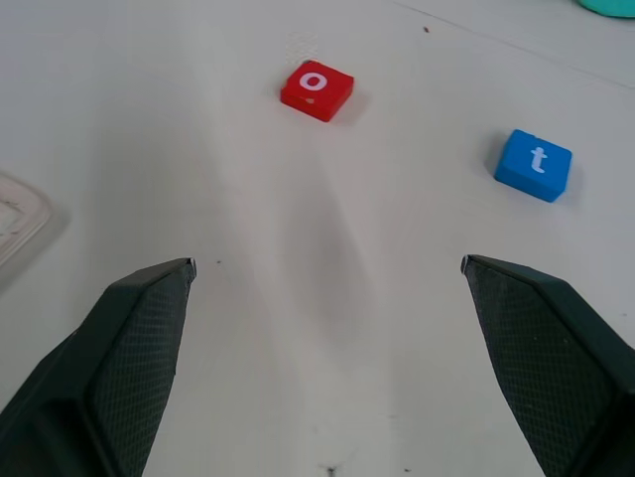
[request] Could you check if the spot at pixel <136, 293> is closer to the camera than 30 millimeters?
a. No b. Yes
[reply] a
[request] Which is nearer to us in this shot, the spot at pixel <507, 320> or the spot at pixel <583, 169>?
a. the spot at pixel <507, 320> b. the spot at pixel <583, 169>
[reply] a
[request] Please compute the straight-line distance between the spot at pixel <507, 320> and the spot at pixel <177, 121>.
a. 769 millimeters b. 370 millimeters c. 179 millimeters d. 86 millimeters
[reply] c
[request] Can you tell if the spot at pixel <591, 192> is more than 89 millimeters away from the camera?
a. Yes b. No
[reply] a
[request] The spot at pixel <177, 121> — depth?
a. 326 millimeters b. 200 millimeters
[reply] b
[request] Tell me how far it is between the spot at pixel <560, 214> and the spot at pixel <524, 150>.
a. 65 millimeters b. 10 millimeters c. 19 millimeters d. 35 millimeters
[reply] d
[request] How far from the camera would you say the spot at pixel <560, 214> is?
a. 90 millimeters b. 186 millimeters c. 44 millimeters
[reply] b
